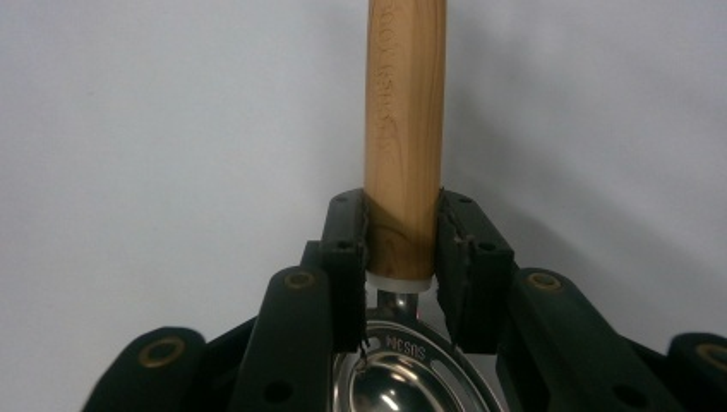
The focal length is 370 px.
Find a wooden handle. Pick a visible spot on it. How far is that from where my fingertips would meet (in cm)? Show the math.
Where the fingertips would meet: at (392, 227), depth ≈ 11.2 cm
Wooden handle: at (405, 66), depth ≈ 8.6 cm
Ahead = object depth - fingertip depth = 8.6 - 11.2 = -2.6 cm
Right of the fingertips ≈ 0.1 cm
Down from the fingertips ≈ -3.9 cm
Total distance = sqrt(ahead^2 + right^2 + down^2) = sqrt((-2.6)^2 + 0.1^2 + (-3.9)^2) = 4.7 cm
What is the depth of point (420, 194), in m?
0.092
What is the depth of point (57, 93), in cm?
18.4
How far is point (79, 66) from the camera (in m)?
0.184
